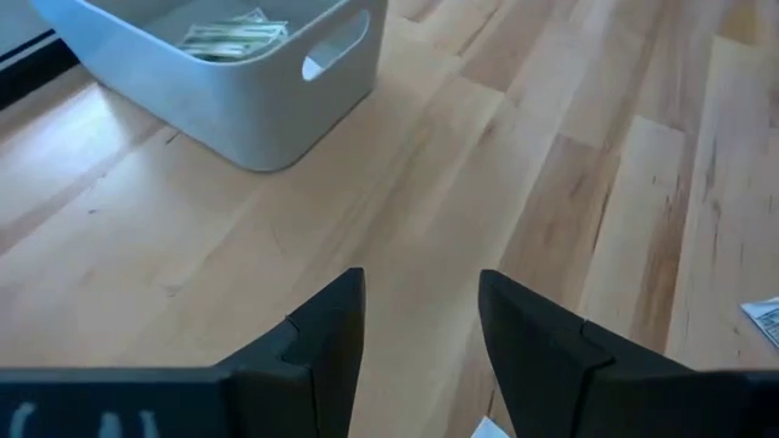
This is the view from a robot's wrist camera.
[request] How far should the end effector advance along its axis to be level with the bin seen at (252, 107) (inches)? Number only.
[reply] 3.8
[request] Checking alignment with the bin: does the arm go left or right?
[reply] left
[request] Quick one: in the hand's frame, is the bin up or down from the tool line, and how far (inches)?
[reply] 1.7 up
